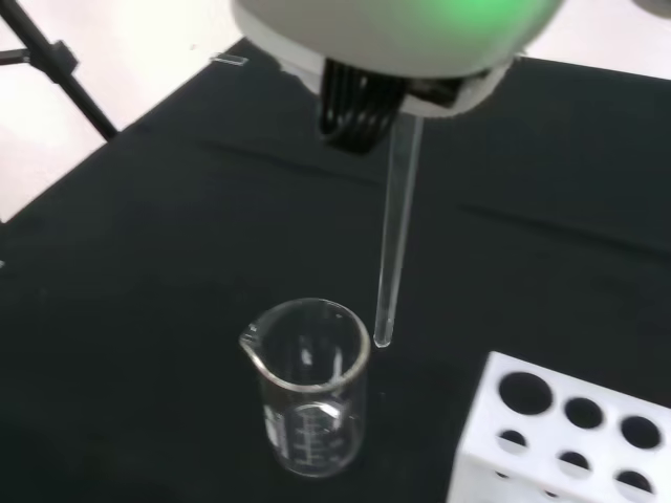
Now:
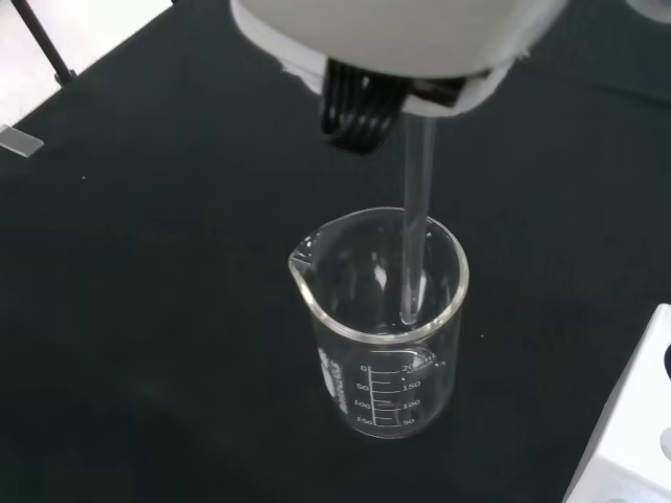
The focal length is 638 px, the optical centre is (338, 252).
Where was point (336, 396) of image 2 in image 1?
[278, 445]
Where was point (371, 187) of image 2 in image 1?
[292, 286]
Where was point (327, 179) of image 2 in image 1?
[257, 281]
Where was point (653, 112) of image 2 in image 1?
[498, 223]
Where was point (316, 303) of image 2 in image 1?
[264, 367]
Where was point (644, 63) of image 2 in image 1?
[489, 186]
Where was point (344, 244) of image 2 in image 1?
[280, 327]
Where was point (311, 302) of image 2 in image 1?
[261, 366]
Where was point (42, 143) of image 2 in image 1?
[4, 263]
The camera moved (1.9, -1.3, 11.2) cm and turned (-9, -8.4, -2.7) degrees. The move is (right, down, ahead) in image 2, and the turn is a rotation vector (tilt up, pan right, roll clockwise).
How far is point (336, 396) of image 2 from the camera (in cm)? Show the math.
In image 1: (278, 445)
Lens distortion: small
Without the rotation = (278, 445) rotated by (9, 8.4, 2.7) degrees = (366, 338)
Disparity in y = 338 - 396 = -58 px
Pixels from centre = 338 - 252 = 86 px
Depth = (focal length * move down - pixels from centre * move ahead) / disparity = (638 * (-1.3) - 86 * 11.2) / (-58) = (-829.4 - 963.2) / (-58) = -1792.6 / (-58) = 30.9 cm
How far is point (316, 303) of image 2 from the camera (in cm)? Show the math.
In image 1: (264, 367)
Lens distortion: small
Without the rotation = (264, 367) rotated by (9, 8.4, 2.7) degrees = (356, 264)
Disparity in x = 356 - 316 = 40 px
Pixels from centre = 356 - 338 = 18 px
Depth = (focal length * move right - pixels from centre * move ahead) / disparity = (638 * 1.9 - 18 * 11.2) / 40 = (1212.2 - 201.6) / 40 = 1010.6 / 40 = 25.3 cm
